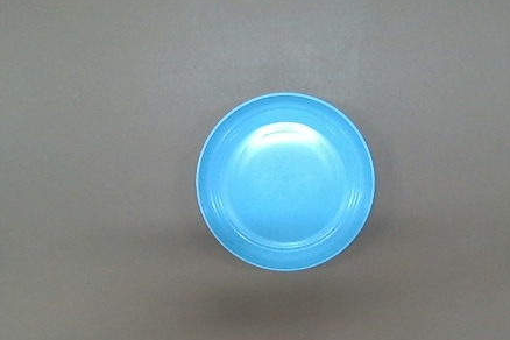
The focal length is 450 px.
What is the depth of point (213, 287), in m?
0.550
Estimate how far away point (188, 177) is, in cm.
52.5
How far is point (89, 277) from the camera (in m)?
0.551
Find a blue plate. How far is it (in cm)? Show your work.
Pixel: (284, 179)
Edges: (197, 182), (374, 182)
Size in pixels = 374 − 197 = 177 px
True size ≈ 19.7 cm
Distance = focal length × true size ÷ size in pixels = 450 × 19.7 ÷ 177 = 50.1 cm
